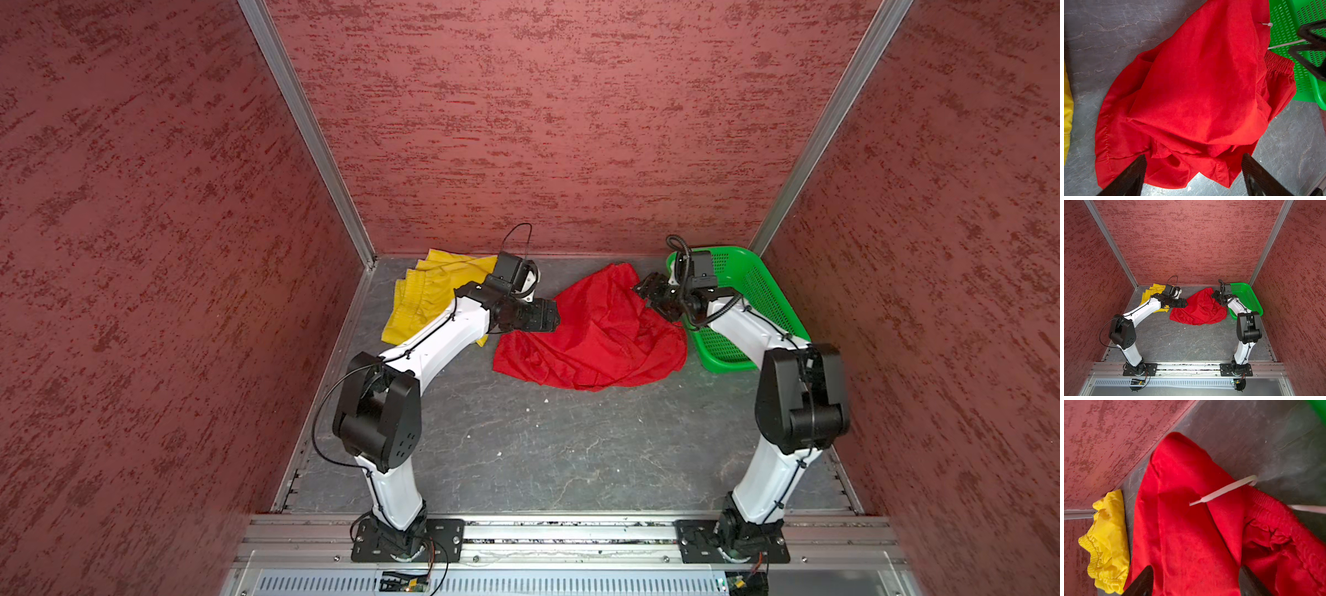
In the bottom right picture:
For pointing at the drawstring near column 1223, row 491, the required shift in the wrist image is up.
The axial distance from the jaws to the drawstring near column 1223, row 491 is 2.5 in.
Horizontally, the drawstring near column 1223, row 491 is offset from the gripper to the right.
